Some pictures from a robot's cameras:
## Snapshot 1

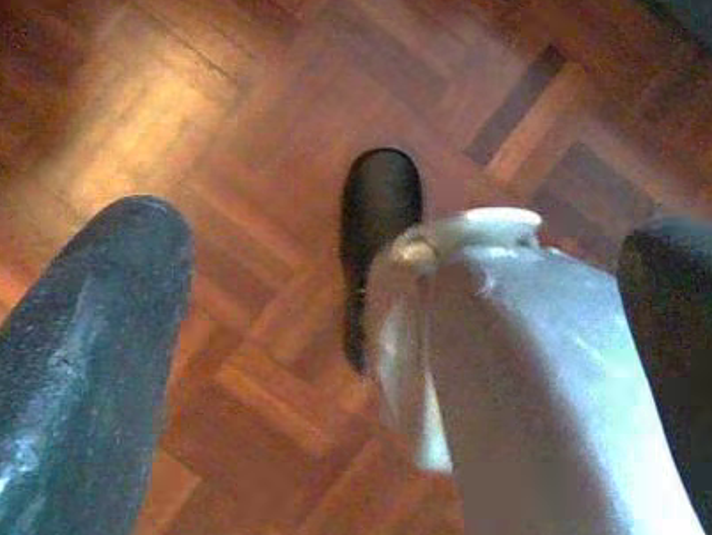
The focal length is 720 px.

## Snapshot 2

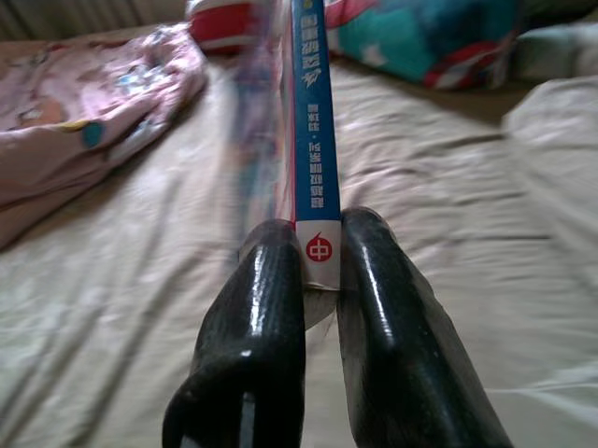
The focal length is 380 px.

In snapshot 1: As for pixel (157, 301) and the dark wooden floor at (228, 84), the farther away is the dark wooden floor at (228, 84).
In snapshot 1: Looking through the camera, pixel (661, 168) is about 64.2 cm away.
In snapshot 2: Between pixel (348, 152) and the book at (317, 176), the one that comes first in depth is the book at (317, 176).
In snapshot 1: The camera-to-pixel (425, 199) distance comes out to 63.3 cm.
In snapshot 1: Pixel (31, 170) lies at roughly 61.0 cm from the camera.
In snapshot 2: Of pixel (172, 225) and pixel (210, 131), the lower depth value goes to pixel (172, 225).
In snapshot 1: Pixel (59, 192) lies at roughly 61.2 cm from the camera.
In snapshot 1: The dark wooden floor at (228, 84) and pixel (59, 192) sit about 17.6 cm from each other.
